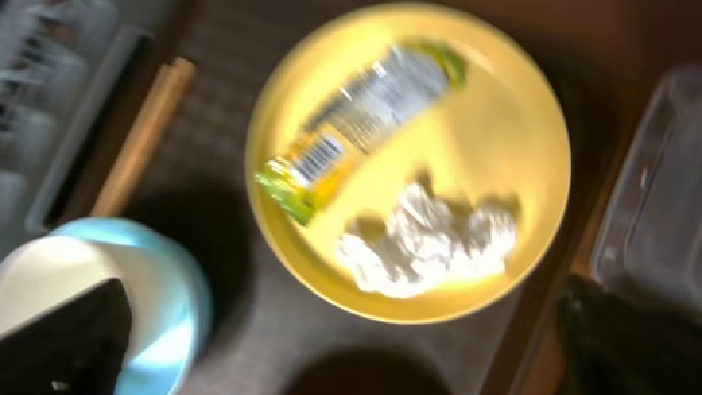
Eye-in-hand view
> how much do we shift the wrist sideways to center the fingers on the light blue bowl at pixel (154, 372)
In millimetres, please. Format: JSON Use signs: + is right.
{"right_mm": -102}
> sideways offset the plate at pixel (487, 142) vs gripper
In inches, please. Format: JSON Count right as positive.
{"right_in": 3.6}
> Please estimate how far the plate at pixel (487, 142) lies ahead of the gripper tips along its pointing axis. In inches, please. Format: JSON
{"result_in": 6.9}
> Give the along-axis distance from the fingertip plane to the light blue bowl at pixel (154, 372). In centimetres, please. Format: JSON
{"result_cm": 10.0}
